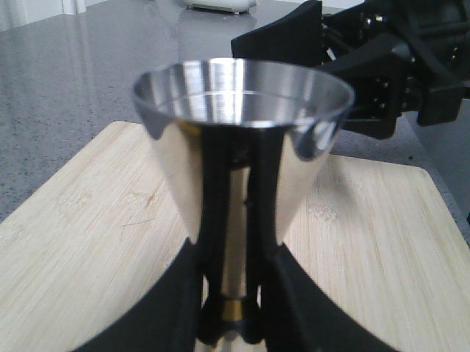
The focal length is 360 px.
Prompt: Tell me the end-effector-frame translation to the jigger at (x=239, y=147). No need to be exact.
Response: 0.00 meters right / 0.05 meters up / 0.04 meters back

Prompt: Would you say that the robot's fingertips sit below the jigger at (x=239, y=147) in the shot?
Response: yes

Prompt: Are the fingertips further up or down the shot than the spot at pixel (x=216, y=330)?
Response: up

